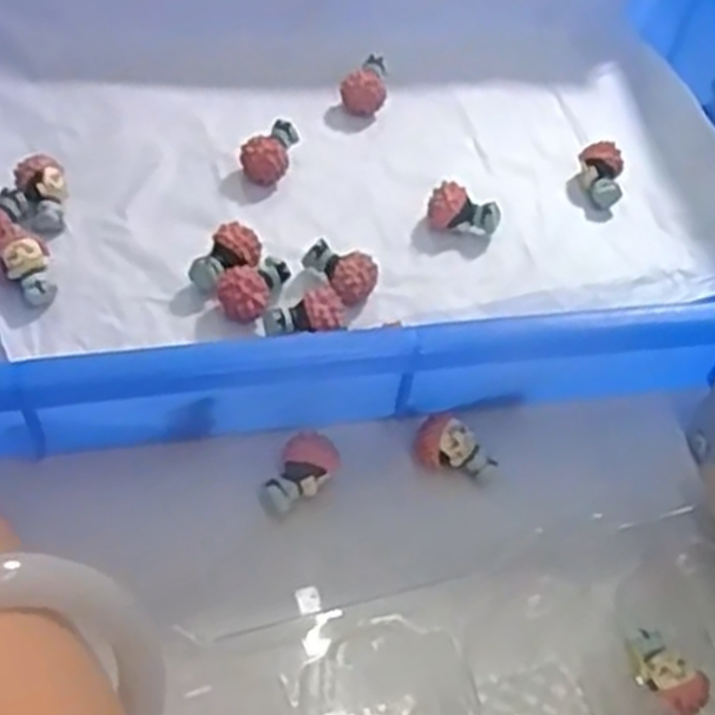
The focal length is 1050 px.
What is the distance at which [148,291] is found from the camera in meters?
0.408

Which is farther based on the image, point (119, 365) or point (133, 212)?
point (133, 212)

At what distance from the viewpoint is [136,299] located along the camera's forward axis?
0.406 meters

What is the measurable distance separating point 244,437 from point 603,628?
5.47 inches

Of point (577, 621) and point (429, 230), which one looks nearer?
point (577, 621)

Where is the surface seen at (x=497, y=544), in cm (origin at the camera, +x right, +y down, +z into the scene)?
(4.8, 6.5, 36.3)

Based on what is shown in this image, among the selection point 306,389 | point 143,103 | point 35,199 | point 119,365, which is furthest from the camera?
point 143,103

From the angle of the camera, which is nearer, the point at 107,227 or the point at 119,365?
the point at 119,365

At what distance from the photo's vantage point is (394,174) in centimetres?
46.0

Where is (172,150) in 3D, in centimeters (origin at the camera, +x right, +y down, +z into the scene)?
(-7.8, -8.8, 45.1)

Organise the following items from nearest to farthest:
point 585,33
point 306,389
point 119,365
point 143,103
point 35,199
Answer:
point 119,365 < point 306,389 < point 35,199 < point 143,103 < point 585,33

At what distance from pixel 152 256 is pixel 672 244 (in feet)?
0.716

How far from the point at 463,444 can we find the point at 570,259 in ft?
0.374

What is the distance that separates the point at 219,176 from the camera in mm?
449

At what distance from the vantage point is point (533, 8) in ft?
1.663

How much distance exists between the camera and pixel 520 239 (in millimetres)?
440

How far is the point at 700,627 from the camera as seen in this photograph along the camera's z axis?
1.080 ft

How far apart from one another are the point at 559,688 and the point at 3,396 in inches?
7.64

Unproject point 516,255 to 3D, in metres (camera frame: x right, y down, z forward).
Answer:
(0.066, -0.042, 0.435)

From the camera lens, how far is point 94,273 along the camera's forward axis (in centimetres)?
40.9

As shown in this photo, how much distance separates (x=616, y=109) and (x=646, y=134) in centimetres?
1.9

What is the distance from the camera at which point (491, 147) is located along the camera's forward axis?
471 mm
